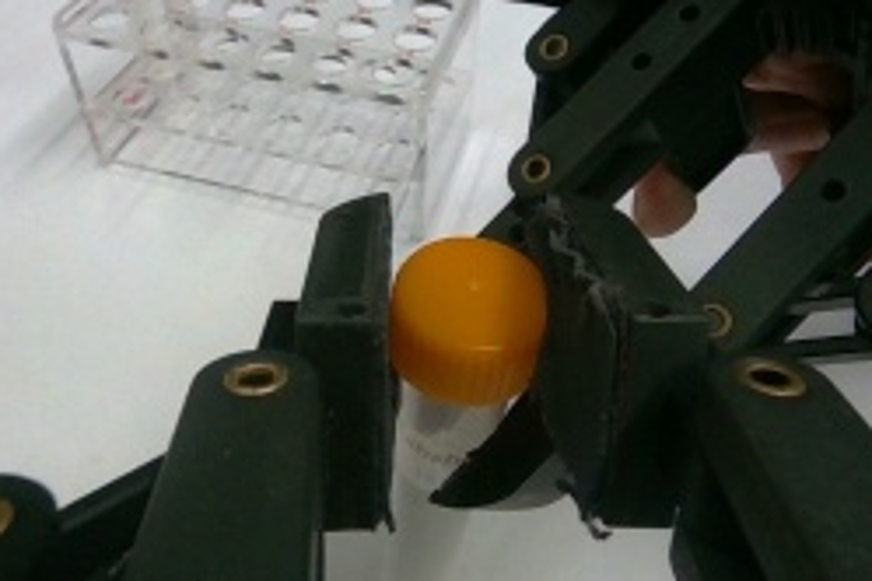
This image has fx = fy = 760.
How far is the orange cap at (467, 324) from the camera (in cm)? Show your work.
Real size: about 2.0 cm
Opposite edges: (467, 239), (467, 404)
Size in pixels = 404 - 239 = 165 px
Depth = focal length * real size / size in pixels = 760 * 2.0 / 165 = 9.2 cm
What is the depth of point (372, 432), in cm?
7.9
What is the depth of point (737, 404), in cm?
6.7
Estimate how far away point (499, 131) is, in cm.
36.7
